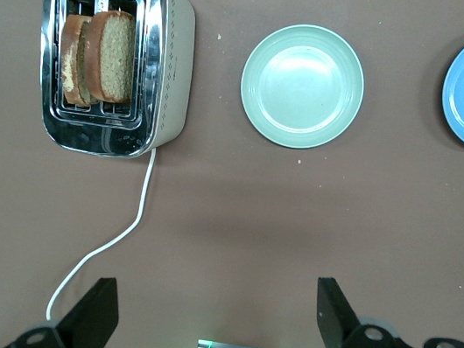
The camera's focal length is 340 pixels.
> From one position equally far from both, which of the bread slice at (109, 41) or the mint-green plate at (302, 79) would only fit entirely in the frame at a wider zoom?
the mint-green plate
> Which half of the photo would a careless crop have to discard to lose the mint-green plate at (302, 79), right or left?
right
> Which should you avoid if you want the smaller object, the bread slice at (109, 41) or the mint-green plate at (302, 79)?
the mint-green plate
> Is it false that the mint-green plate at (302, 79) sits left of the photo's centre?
yes
